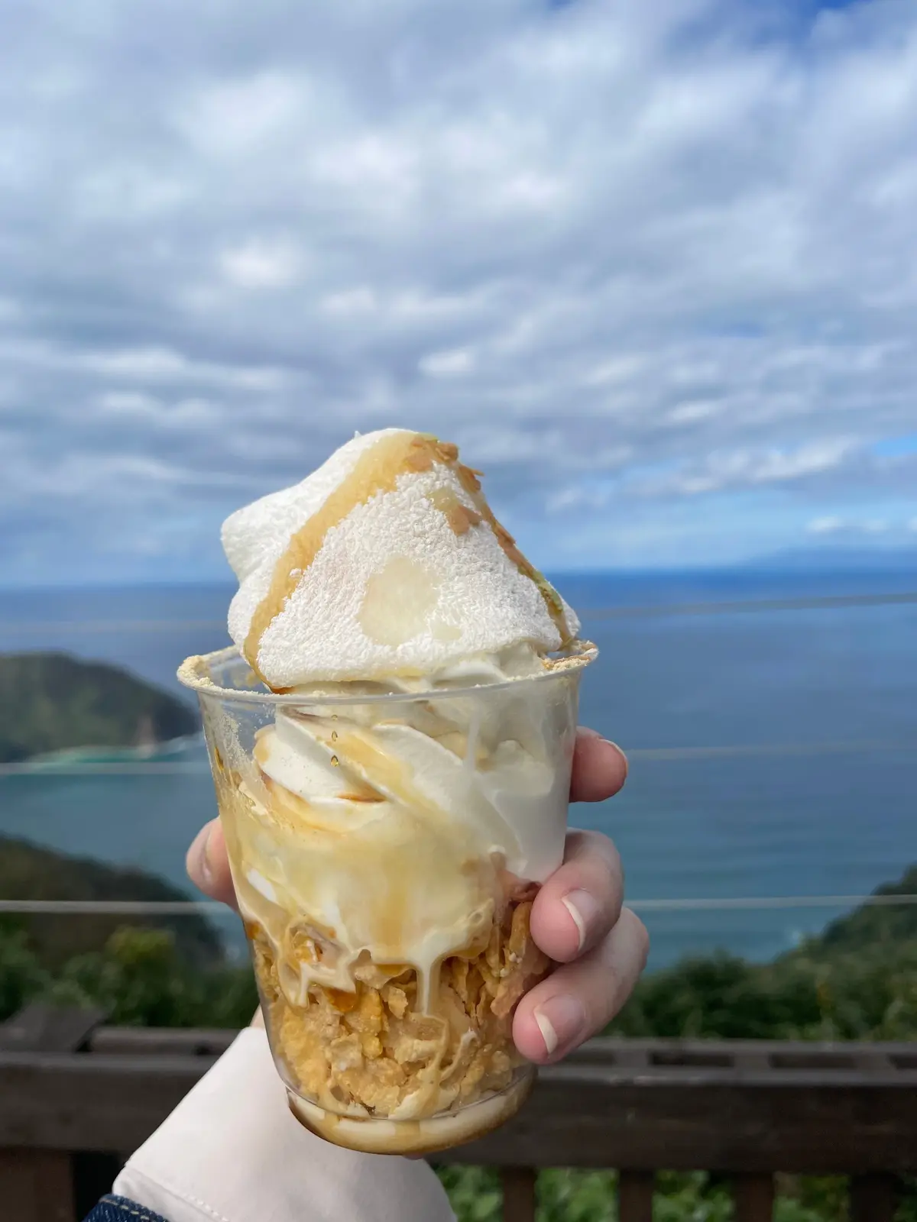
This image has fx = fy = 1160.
Question: Determine the length of the clear plastic cup.
[a] 0.103 m [b] 0.489 m [c] 0.291 m [d] 0.173 m
Answer: a

Question: What's the depth to the clear plastic cup?
[a] 0.247 m [b] 0.366 m [c] 0.167 m [d] 0.541 m
Answer: a

